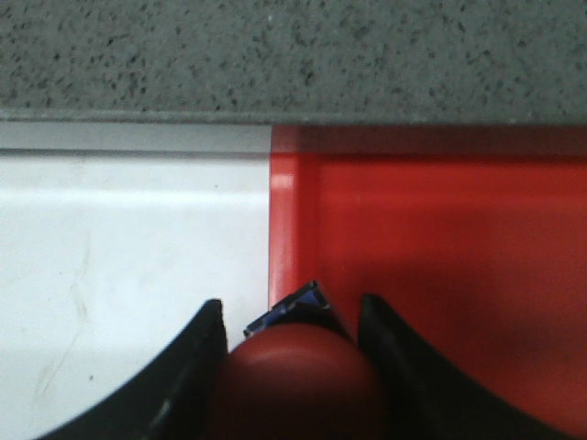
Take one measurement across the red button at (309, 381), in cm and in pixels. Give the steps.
Real span: about 3.1 cm
Endpoints: (218, 381), (377, 381)
Span in the image = 377 - 218 = 159 px
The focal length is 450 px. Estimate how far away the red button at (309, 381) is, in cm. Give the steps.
Distance from the camera = focal length * real span / span in the image = 450 * 3.1 / 159 = 8.8 cm
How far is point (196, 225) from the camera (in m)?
0.244
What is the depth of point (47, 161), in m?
0.252
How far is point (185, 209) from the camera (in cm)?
24.5
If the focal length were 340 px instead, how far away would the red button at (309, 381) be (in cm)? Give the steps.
Distance from the camera = focal length * real span / span in the image = 340 * 3.1 / 159 = 6.6 cm
